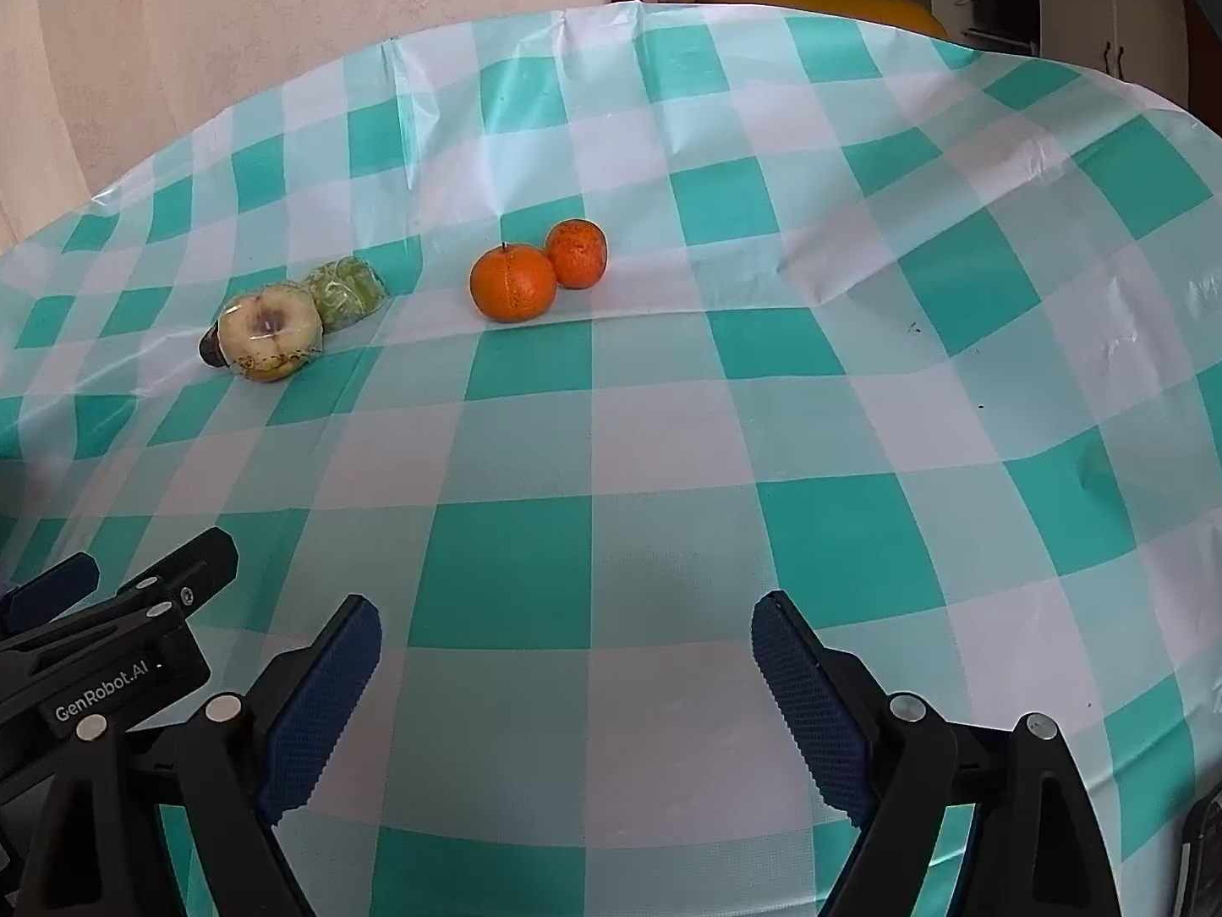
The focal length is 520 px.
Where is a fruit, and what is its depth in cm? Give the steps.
Pixel: (511, 277)
Edge pixels: (469, 282), (556, 282)
Apparent size = 556 - 469 = 87 px
True size ~ 4.4 cm
Depth = focal length * true size / apparent size = 520 * 4.4 / 87 = 26.3 cm
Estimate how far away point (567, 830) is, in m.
0.11
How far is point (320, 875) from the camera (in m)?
0.10
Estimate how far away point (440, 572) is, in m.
0.17
